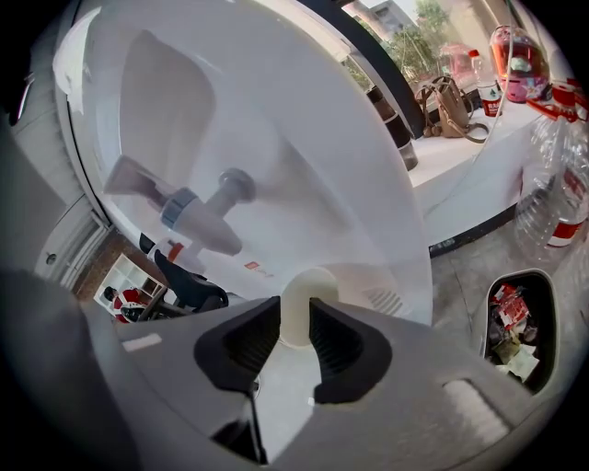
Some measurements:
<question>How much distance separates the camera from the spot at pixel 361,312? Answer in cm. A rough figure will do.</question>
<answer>8</answer>
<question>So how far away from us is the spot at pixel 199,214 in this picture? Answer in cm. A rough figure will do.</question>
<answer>8</answer>
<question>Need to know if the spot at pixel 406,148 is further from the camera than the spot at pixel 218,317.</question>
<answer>yep</answer>
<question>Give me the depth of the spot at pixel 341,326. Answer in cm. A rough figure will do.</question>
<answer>7</answer>
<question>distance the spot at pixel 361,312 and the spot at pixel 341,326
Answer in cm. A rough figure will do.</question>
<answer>2</answer>
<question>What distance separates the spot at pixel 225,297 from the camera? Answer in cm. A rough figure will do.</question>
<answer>85</answer>
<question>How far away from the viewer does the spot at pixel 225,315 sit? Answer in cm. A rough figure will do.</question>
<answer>6</answer>
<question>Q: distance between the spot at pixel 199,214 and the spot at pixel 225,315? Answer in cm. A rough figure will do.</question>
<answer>6</answer>
